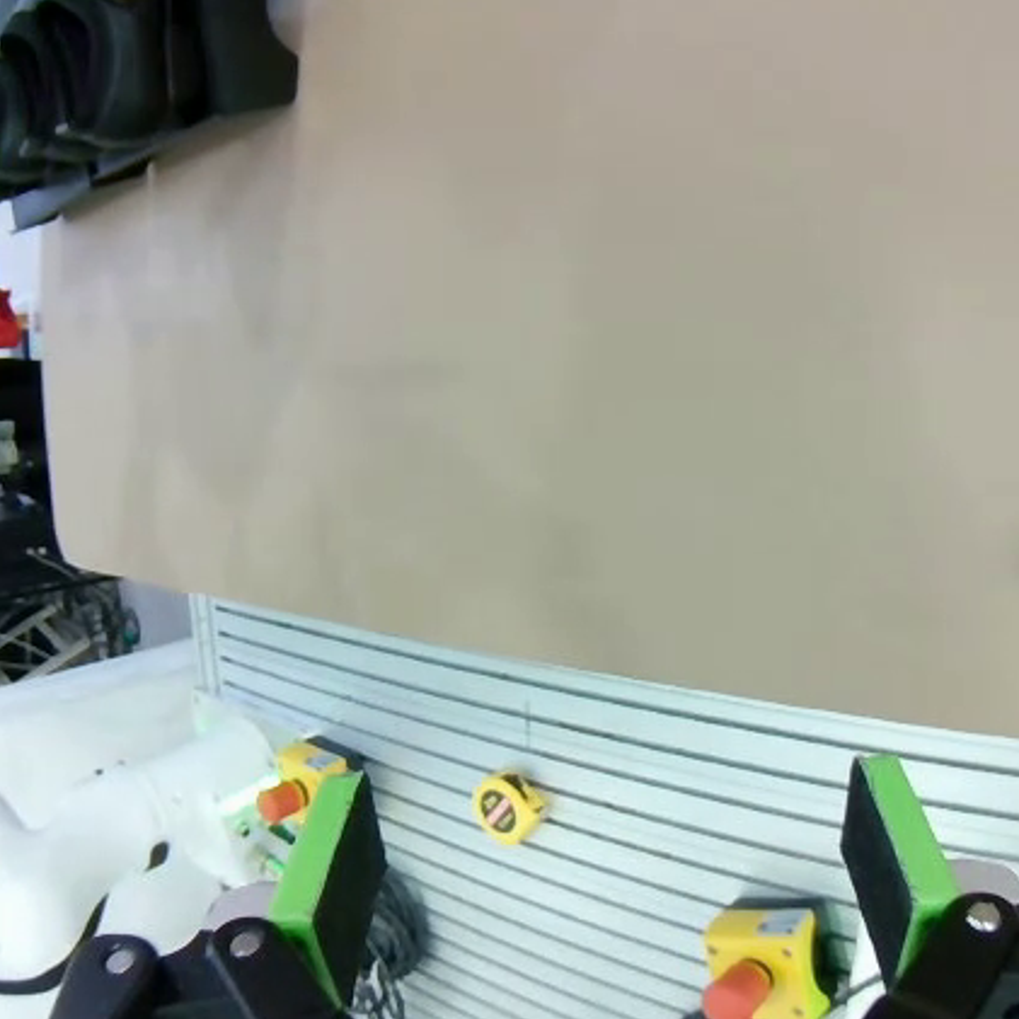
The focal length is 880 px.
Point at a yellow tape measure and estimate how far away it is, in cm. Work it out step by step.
Location: (509, 807)
Edges: (483, 782), (531, 830)
Apparent size = sqrt((531 - 483)^2 + (830 - 782)^2) = 68 px
Real size ≈ 5.7 cm
Distance from the camera = focal length * real size / apparent size = 880 * 5.7 / 68 = 73.8 cm
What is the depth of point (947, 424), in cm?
35.7
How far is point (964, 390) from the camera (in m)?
0.351
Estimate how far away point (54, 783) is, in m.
1.626
